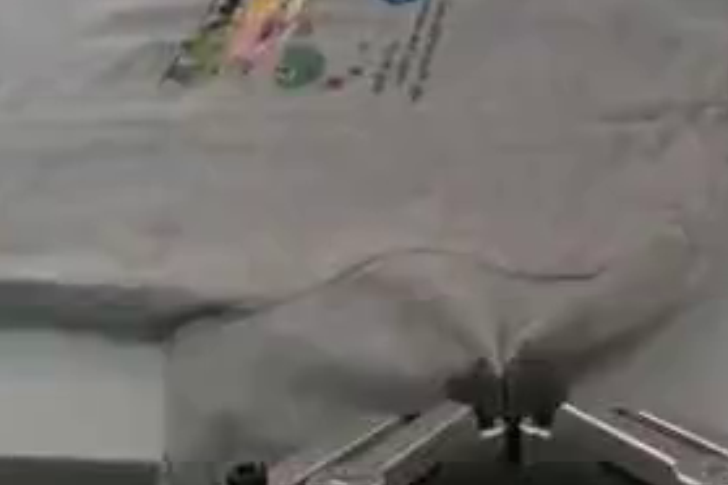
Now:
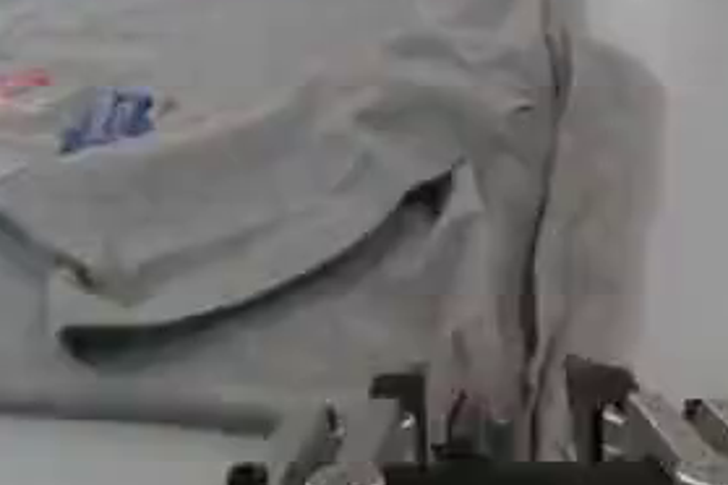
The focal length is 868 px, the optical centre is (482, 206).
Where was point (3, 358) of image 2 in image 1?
[226, 282]
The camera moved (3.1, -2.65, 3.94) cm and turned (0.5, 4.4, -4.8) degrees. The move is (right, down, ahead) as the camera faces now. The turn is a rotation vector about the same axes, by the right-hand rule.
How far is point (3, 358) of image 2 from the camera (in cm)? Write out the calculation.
Same point in image 1: (226, 282)
Lens distortion: small
With the camera's turn undone = (226, 282) rotated by (-0.5, -4.4, 4.8) degrees = (146, 267)
Parallax in x = 146 - 3 = 143 px
Pixels from centre = 146 - 482 = -336 px
Depth = (focal length * move right - pixels from centre * move ahead) / parallax = (868 * 3.1 - (-336) * 3.94) / 143 = (2690.8 - (-1323.84)) / 143 = 4014.64 / 143 = 28.1 cm
